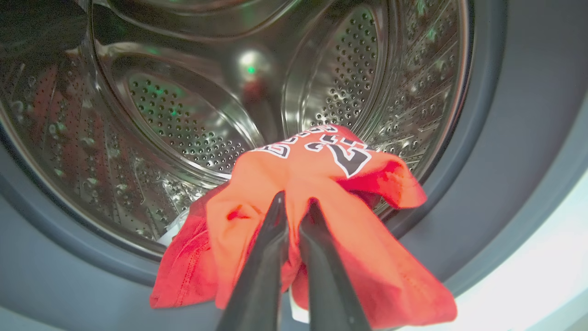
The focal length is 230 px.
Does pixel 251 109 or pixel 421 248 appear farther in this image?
pixel 251 109

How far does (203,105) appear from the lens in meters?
0.415

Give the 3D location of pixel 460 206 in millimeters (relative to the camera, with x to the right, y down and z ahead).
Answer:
(106, 29, 138)

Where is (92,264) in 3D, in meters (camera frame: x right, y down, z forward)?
(-0.149, 0.078, 0.158)

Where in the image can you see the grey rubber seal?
[505, 138]

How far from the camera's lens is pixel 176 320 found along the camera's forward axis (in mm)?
168

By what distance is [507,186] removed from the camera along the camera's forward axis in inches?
4.32

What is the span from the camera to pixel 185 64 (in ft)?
1.226

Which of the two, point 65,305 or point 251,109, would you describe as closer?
point 65,305

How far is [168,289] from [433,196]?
21.6cm

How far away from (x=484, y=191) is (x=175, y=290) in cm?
22.5

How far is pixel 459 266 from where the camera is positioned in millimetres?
130

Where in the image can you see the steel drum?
[183, 115]

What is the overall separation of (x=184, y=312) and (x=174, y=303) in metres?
0.011

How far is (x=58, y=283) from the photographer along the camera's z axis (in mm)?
133

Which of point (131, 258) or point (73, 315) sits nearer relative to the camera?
point (73, 315)

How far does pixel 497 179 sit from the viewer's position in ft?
0.379

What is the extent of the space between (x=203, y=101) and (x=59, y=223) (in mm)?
305

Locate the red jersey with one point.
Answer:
(330, 184)

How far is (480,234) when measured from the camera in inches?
4.80
